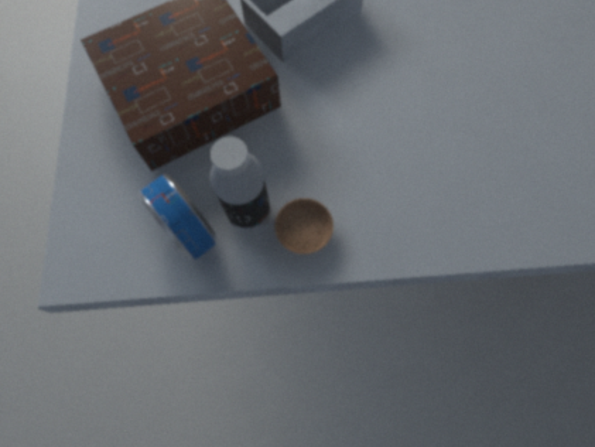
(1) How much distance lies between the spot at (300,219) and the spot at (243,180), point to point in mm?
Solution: 118 mm.
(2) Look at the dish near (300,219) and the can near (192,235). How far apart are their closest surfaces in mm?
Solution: 57 mm.
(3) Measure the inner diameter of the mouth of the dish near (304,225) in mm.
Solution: 57 mm.
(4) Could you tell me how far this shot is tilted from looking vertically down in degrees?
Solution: 19 deg.
